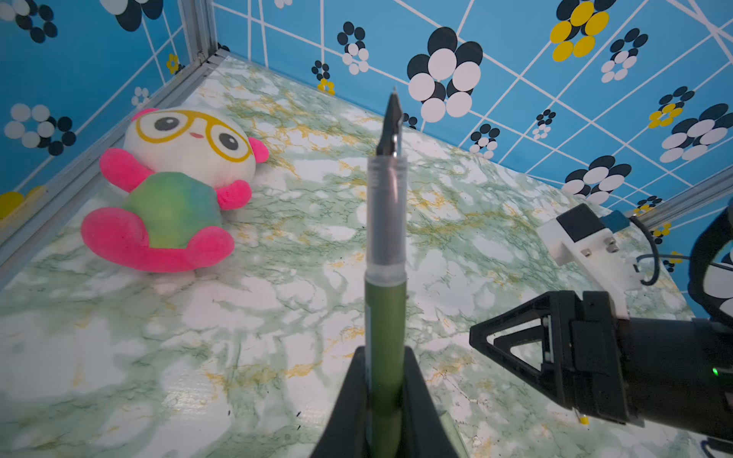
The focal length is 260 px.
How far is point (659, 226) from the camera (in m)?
0.73
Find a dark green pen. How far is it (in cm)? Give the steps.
Position in the image: (385, 279)
Edge pixels: (365, 273), (406, 274)
Size in pixels = sqrt((406 - 365)**2 + (274 - 273)**2) = 41 px
Real size ~ 1.0 cm
Depth = focal length * real size / size in pixels = 260 * 1.0 / 41 = 6.3 cm
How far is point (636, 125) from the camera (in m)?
0.57
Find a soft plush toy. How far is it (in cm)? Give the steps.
Position in the image: (184, 164)
Edge pixels: (142, 270), (202, 110)
Size in pixels = sqrt((202 - 142)**2 + (270 - 110)**2) = 171 px
Real size ~ 16.7 cm
Depth = focal length * real size / size in pixels = 260 * 16.7 / 171 = 25.4 cm
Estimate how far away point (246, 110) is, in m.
0.43
